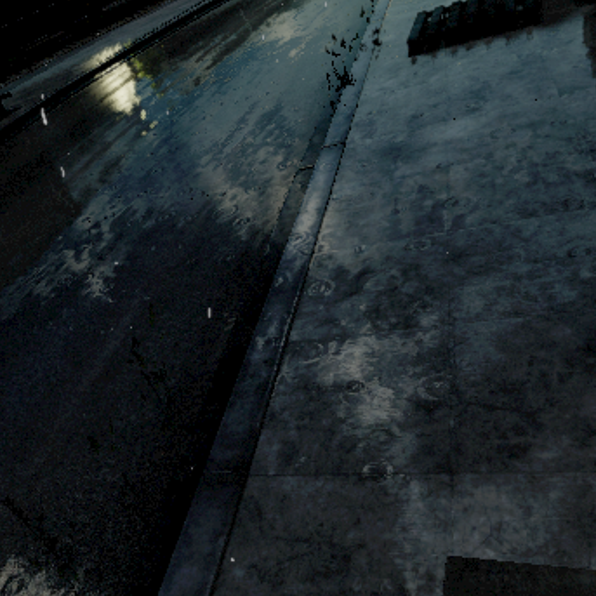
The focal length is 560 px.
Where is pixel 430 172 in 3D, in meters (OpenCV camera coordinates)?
(1.39, -1.28, 6.41)

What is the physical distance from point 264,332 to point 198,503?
5.67 ft

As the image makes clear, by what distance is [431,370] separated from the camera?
151 inches

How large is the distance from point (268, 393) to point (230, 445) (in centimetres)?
53

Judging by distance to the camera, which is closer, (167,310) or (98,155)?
(167,310)

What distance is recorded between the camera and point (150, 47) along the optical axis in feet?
78.2

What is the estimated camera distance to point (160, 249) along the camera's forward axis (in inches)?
295

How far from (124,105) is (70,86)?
19.8ft

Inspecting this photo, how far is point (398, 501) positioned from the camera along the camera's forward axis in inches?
118

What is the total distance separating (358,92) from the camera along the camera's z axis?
947cm

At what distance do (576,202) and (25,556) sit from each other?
5268 millimetres

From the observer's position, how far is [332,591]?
2.64 m

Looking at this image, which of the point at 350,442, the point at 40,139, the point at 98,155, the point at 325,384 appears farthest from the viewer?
the point at 40,139

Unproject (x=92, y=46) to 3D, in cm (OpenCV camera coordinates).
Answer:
(-997, -1183, 2873)

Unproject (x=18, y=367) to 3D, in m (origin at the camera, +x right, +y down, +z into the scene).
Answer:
(-3.12, 0.78, 5.96)

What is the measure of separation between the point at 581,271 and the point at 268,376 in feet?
7.91

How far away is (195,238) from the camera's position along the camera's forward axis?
7.44m

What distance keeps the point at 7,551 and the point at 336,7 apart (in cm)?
1768

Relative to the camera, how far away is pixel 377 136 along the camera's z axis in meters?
7.75

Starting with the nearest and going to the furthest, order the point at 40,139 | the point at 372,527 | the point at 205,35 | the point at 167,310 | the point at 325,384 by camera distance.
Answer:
the point at 372,527 < the point at 325,384 < the point at 167,310 < the point at 40,139 < the point at 205,35

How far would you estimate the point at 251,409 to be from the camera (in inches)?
155

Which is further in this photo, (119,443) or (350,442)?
(119,443)

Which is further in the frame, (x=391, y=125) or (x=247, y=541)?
(x=391, y=125)
